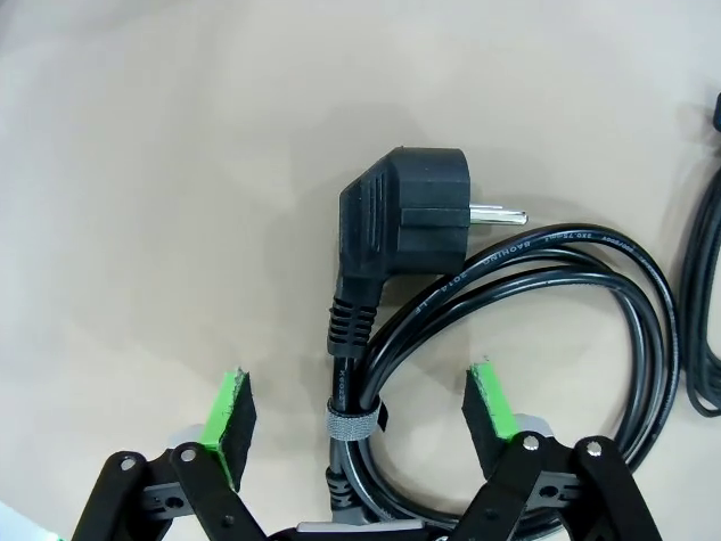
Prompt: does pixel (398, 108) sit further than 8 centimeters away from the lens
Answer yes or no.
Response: yes

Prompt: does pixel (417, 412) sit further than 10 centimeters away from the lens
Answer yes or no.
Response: yes

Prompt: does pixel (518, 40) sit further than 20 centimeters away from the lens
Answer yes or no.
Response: no

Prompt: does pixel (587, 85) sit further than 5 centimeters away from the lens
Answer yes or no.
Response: yes

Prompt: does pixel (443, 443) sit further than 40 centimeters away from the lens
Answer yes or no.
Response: no

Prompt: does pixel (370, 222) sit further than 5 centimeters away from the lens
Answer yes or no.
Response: yes

